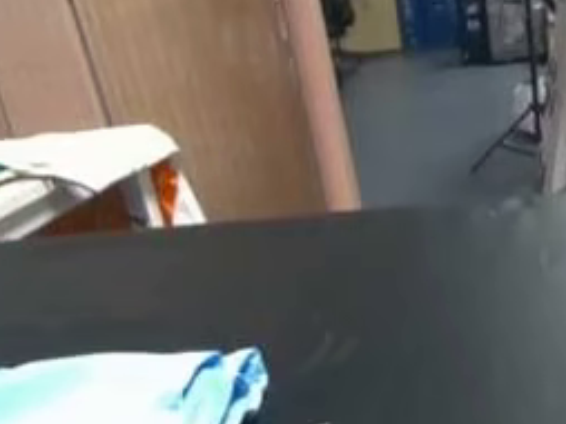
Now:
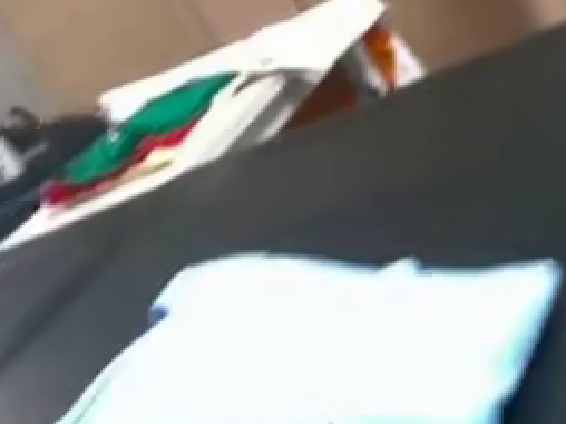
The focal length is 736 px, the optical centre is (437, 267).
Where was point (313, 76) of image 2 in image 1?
[83, 191]
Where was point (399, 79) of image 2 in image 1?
[177, 217]
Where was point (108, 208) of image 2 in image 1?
out of view
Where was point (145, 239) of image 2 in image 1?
out of view
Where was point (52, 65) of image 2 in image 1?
out of view
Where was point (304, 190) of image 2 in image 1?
[16, 299]
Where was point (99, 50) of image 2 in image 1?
out of view
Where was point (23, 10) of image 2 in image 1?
out of view
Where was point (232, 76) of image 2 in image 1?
out of view
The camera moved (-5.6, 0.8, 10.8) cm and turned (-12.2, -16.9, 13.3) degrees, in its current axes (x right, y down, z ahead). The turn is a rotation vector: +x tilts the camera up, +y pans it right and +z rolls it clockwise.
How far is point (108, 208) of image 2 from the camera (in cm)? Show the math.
Same point in image 1: out of view, so can't triangulate
Depth ≈ 83.9 cm
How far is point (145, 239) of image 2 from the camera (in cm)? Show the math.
Same point in image 1: out of view, so can't triangulate
Depth ≈ 67.9 cm
